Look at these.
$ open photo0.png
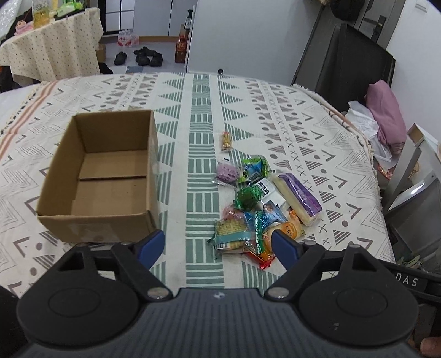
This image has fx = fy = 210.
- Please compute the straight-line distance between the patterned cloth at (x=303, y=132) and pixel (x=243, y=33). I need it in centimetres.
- ~122.0 centimetres.
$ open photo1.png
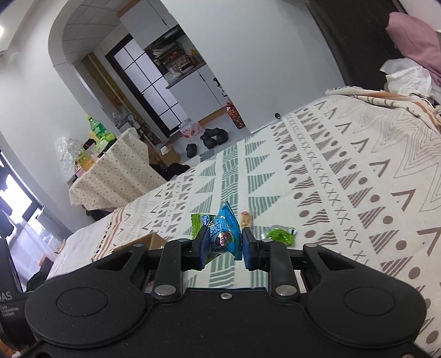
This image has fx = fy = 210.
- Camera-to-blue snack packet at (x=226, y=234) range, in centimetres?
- ~12.4 centimetres.
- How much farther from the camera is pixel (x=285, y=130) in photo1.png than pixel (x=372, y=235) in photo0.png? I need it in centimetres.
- 22.1 centimetres.
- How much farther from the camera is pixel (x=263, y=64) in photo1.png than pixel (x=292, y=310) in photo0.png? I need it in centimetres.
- 124.8 centimetres.
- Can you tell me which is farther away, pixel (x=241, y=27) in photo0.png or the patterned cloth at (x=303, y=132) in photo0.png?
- Pixel (x=241, y=27) in photo0.png.
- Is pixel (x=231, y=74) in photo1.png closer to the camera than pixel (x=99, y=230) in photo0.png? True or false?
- False.
